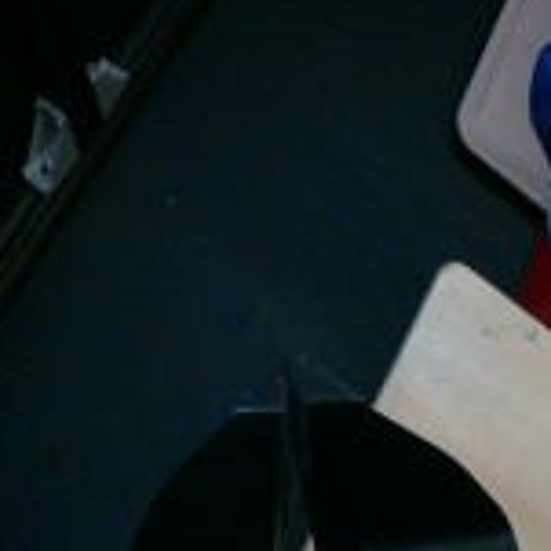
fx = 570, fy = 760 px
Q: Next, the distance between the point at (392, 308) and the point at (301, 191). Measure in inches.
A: roughly 3.2 inches
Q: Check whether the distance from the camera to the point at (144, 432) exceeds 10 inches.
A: yes
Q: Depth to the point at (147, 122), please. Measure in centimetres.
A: roughly 38.4 centimetres
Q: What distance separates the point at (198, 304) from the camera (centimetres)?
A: roughly 33.9 centimetres
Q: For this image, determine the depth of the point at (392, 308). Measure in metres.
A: roughly 0.342 metres
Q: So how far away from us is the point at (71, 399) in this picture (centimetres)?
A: roughly 31.7 centimetres
